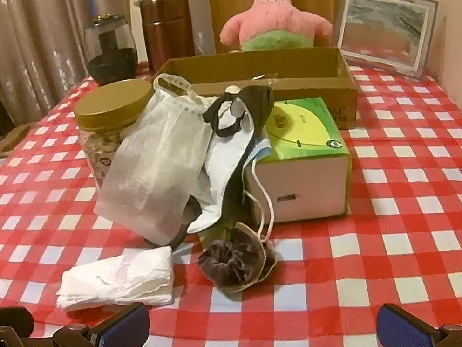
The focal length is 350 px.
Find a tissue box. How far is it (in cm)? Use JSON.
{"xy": [304, 176], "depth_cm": 31.6}
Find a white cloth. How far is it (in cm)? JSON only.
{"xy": [130, 277], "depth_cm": 29.2}
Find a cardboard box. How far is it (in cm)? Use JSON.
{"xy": [304, 73], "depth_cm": 63.4}
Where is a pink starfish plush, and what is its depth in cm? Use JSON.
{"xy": [273, 24], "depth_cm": 62.6}
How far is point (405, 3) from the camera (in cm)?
55.6
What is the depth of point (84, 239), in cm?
36.7
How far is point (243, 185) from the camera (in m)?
0.315
